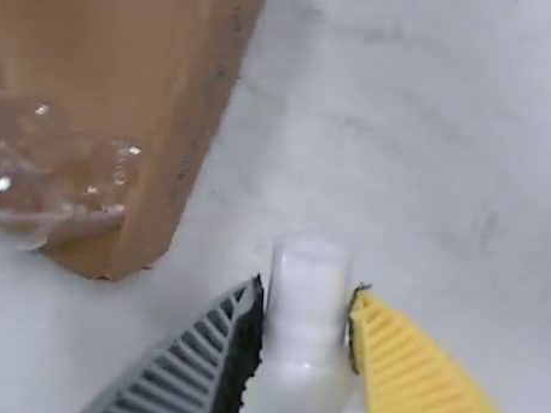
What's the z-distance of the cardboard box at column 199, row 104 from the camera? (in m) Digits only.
0.224

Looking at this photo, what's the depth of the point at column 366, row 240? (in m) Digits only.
0.239

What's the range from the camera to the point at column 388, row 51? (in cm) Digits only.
22.6

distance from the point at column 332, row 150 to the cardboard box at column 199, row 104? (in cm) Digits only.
6.0

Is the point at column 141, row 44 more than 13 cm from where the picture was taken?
Yes.

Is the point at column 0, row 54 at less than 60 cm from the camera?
Yes.

